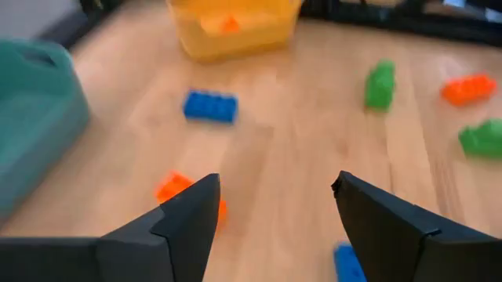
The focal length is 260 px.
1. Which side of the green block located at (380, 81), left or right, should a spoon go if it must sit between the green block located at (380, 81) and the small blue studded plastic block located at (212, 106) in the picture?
left
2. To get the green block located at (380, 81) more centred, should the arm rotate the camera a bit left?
no
